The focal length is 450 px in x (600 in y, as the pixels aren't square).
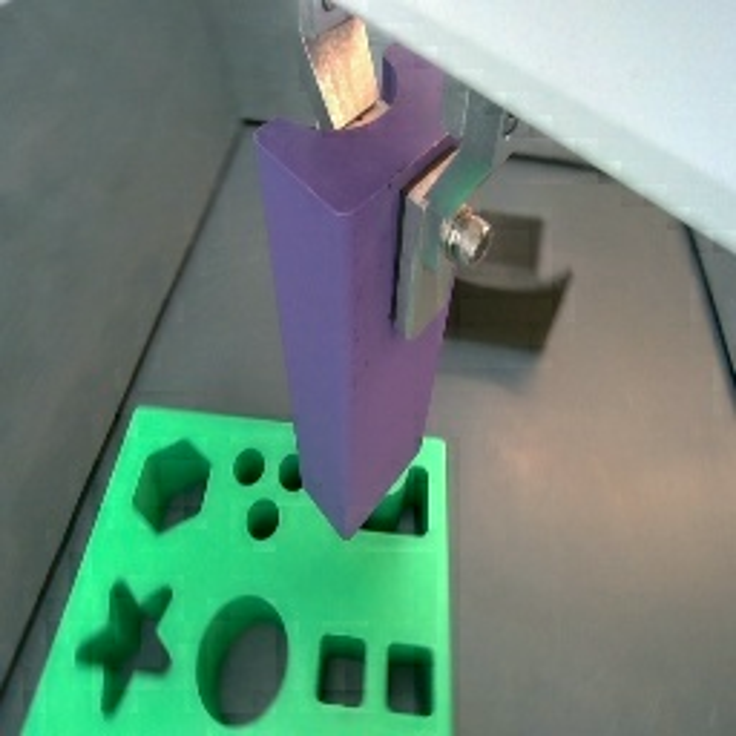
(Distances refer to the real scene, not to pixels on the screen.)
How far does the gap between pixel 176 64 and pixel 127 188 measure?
0.137 metres

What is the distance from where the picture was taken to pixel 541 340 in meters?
0.411

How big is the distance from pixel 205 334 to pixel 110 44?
0.661ft

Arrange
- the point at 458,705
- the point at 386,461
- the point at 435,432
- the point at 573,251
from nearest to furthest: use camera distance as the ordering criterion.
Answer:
the point at 386,461, the point at 458,705, the point at 435,432, the point at 573,251

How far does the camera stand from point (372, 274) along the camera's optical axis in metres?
0.129

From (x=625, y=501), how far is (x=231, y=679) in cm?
30.8

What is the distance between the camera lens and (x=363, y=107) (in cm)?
13.8

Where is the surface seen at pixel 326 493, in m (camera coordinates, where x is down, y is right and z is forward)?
(0.044, -0.016, 0.216)

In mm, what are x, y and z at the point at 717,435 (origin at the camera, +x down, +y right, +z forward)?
(41, 304, 378)

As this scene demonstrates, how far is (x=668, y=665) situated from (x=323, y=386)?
0.296 meters

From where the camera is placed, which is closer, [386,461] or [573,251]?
[386,461]

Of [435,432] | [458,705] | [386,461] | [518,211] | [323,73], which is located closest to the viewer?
[323,73]

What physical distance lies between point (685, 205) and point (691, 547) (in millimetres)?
359

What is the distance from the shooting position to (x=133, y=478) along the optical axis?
308 mm

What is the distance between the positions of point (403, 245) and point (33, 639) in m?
0.339

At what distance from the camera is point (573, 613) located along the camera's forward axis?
315 mm

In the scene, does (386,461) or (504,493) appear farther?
(504,493)

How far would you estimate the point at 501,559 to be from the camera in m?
0.333

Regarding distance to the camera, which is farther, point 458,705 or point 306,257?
point 458,705

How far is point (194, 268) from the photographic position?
470mm

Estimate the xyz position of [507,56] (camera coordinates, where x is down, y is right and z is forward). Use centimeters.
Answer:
(-3.7, 2.3, 7.1)

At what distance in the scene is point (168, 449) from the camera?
0.323 m

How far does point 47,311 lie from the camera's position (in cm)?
32.9
